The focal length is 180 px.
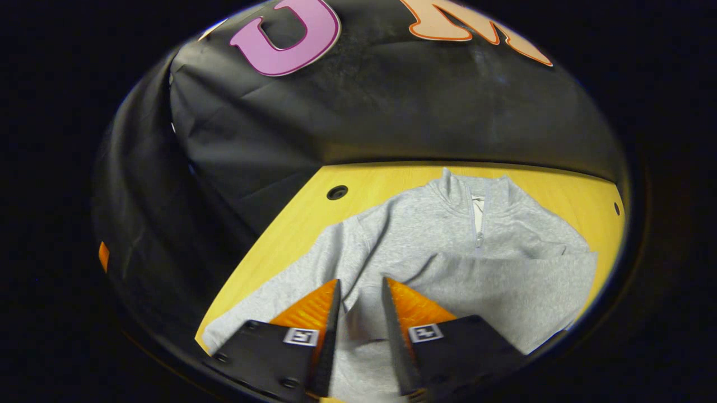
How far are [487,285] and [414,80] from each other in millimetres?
391

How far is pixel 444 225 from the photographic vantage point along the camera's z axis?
0.772ft

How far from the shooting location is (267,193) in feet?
1.954

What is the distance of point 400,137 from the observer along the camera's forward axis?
14.52 inches

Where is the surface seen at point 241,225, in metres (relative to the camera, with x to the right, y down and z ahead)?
(-0.518, 0.095, 0.663)

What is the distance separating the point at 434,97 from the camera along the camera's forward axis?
0.266m

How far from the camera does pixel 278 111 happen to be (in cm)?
36.2

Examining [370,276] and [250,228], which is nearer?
[370,276]

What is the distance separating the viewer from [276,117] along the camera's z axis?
14.73 inches

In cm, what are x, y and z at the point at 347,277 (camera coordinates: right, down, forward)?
(-1.7, 11.1, 22.7)

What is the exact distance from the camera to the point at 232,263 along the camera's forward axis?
2.004ft

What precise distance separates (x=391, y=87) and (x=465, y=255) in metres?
0.354

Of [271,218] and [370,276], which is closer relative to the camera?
[370,276]

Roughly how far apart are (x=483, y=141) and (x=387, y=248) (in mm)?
316

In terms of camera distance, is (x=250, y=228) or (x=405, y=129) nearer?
(x=405, y=129)

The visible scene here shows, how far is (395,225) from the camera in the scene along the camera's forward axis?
0.276 metres

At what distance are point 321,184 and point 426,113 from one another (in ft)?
1.055

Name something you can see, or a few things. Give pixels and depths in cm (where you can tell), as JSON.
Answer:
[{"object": "tabletop", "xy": [313, 207], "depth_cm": 40.6}, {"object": "sleeve", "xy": [504, 285]}, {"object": "grey garment", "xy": [414, 235], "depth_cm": 24.6}]
